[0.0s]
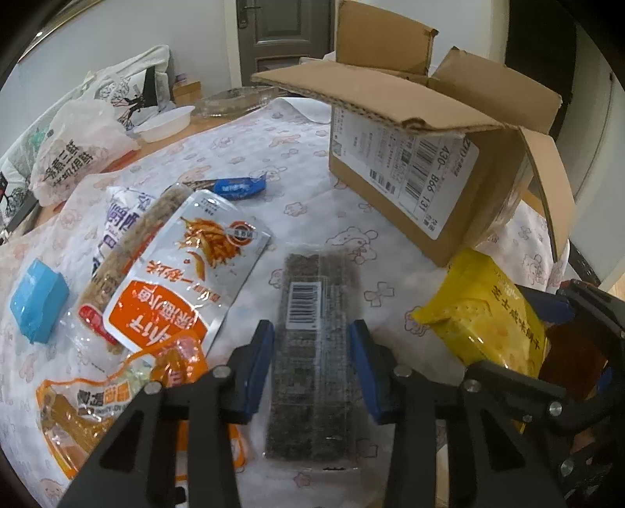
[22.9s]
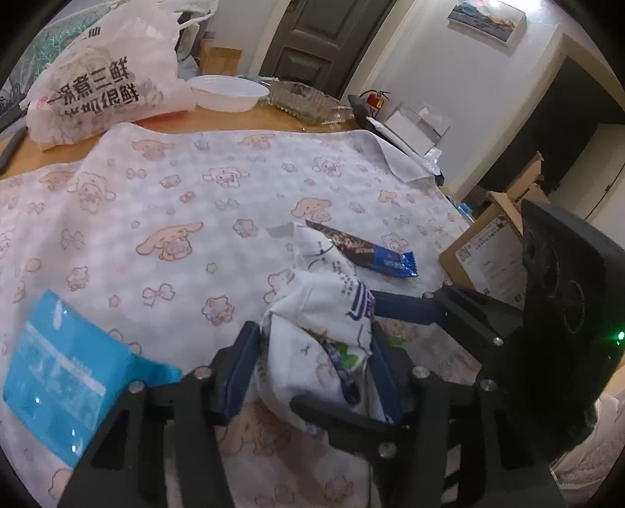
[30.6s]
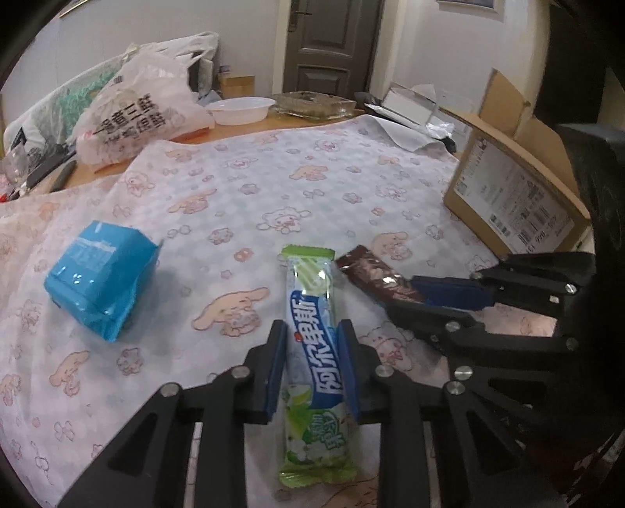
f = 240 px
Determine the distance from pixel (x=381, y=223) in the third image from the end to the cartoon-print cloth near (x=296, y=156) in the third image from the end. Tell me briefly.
5.6 inches
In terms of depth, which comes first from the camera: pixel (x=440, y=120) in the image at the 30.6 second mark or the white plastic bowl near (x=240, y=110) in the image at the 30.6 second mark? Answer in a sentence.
The closer one is the white plastic bowl near (x=240, y=110) in the image at the 30.6 second mark.
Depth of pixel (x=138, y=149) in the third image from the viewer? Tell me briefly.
Approximately 10.3 inches.
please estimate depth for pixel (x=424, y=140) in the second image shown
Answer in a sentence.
The camera is 14.1 inches from pixel (x=424, y=140) in the second image shown.
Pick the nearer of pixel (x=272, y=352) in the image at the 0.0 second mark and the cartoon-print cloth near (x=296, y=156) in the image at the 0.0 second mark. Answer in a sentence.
That's pixel (x=272, y=352) in the image at the 0.0 second mark.
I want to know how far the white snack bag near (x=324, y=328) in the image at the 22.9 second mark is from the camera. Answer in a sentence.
The depth is 4.1 inches.
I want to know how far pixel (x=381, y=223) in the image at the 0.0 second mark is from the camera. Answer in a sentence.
It's about 7.3 inches away.
